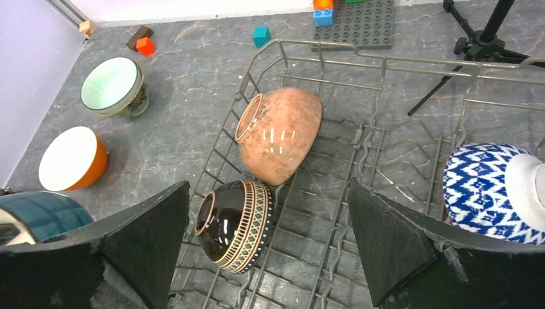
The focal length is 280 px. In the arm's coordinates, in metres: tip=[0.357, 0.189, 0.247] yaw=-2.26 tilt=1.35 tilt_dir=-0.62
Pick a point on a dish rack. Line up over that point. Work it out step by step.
Dish rack: pixel (379, 146)
Going straight down, the gripper lands at: (322, 245)
Offset right in the picture ~ 0.086 m
Offset up in the picture ~ 0.123 m
Picture right, in the arm's axes = (cos(yaw), sin(yaw)) = (cos(-2.26), sin(-2.26)) = (-0.636, -0.772)
Picture up, in the arm's axes = (-sin(yaw), cos(yaw)) = (0.772, -0.636)
Move = offset right * picture right + offset up * picture up = 0.086 * (-0.636, -0.772) + 0.123 * (0.772, -0.636) = (0.040, -0.145) m
Target = tip + move = (0.357, 0.189) + (0.040, -0.145) = (0.397, 0.044) m
Length of the move = sqrt(0.040**2 + (-0.145)**2) = 0.150 m
Already lined up (within 0.02 m)? 0.150 >= 0.02, so no
